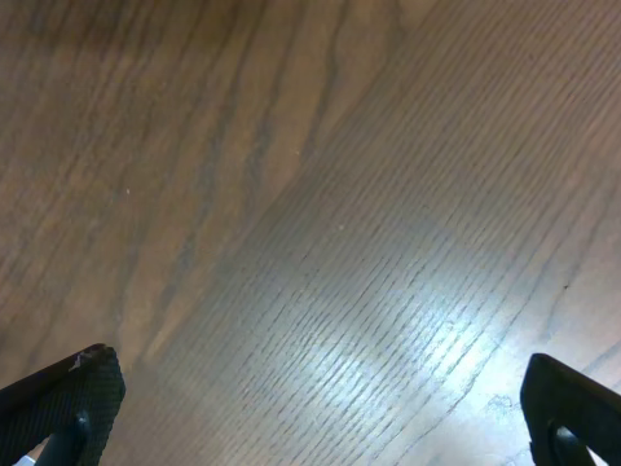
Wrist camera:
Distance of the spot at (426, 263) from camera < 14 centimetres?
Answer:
no
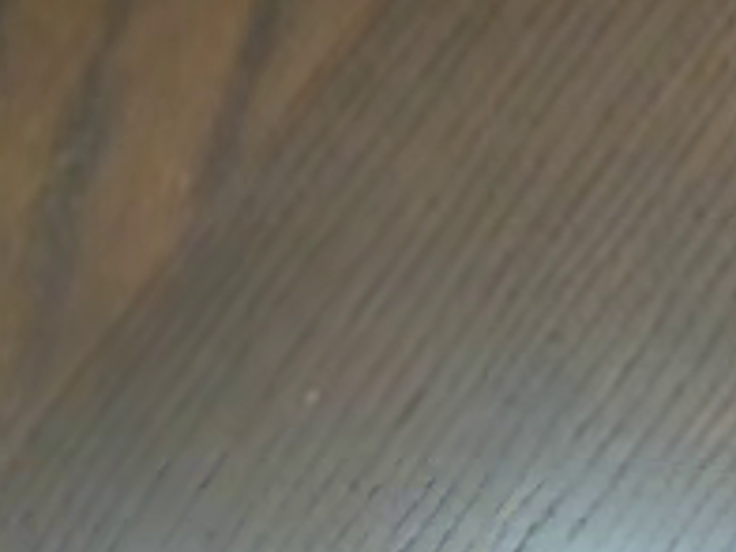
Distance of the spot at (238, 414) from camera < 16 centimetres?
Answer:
no
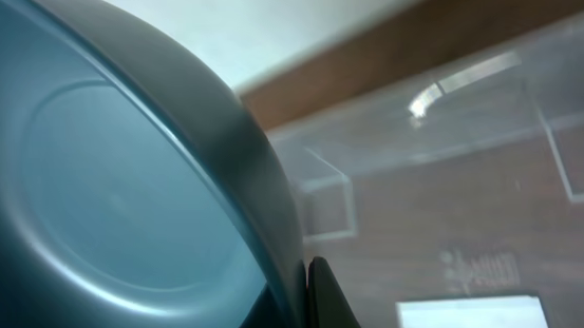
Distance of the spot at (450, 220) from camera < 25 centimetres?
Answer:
no
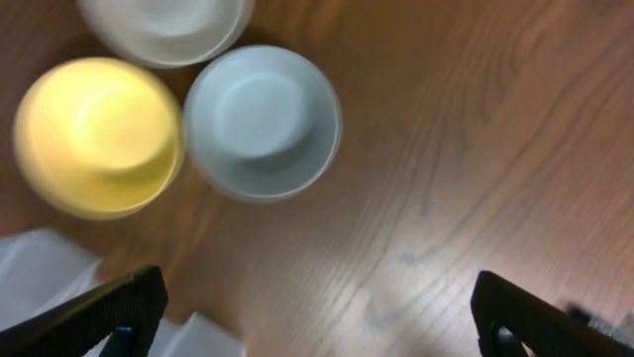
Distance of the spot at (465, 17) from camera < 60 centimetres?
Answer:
yes
